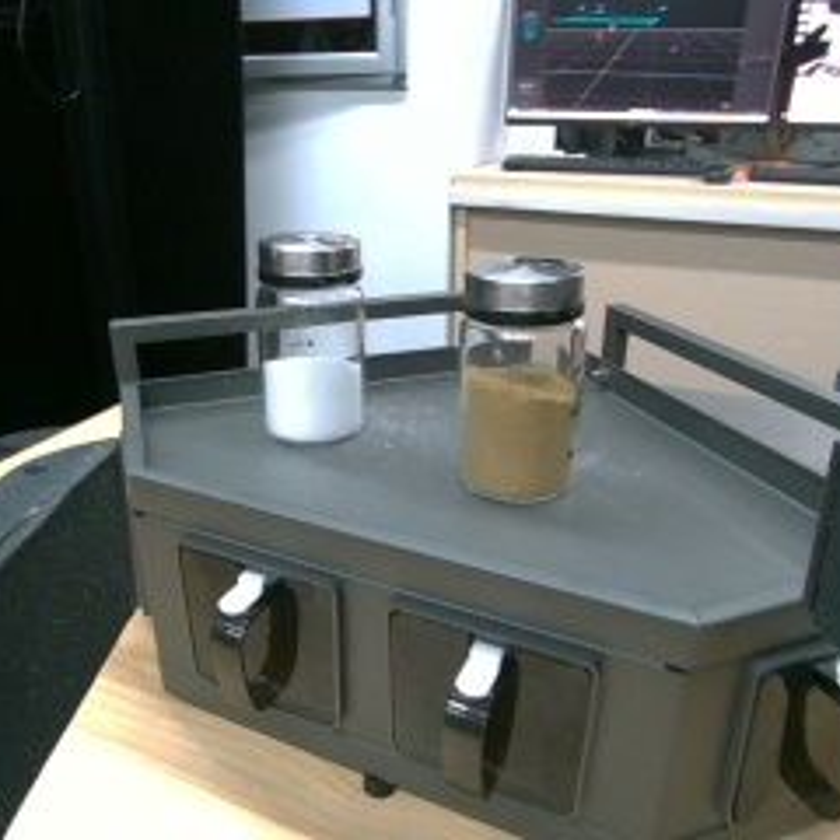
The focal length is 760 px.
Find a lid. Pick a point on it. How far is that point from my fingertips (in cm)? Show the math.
Where the fingertips would meet: pixel (462, 464), depth ≈ 11.2 cm
Lid: pixel (302, 257), depth ≈ 41.2 cm
Forward = object depth − fingertip depth = 41.2 − 11.2 = 30.0 cm
Right of the fingertips ≈ -6.2 cm
Down from the fingertips ≈ -9.5 cm
Total distance = √(forward² + right² + down²) = √(30.0² + (-6.2)² + (-9.5)²) = 32.1 cm
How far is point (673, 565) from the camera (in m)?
0.323
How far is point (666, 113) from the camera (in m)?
1.844
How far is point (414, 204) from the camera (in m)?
1.818
